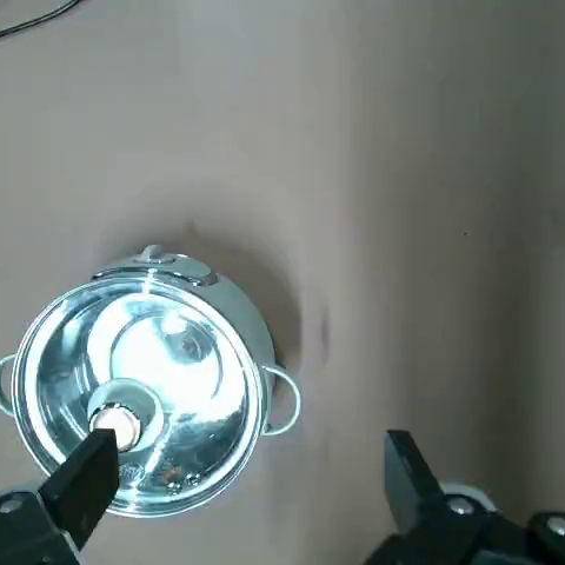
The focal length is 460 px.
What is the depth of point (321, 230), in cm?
53.9
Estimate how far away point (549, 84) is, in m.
0.500
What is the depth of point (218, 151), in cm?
53.4
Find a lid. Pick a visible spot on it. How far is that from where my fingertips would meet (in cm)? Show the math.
Where the fingertips would meet: pixel (254, 437), depth ≈ 15.6 cm
Lid: pixel (131, 356), depth ≈ 54.1 cm
Ahead = object depth - fingertip depth = 54.1 - 15.6 = 38.5 cm
Right of the fingertips ≈ -16.7 cm
Down from the fingertips ≈ 2.9 cm
Total distance = √(ahead² + right² + down²) = √(38.5² + (-16.7)² + 2.9²) = 42.1 cm
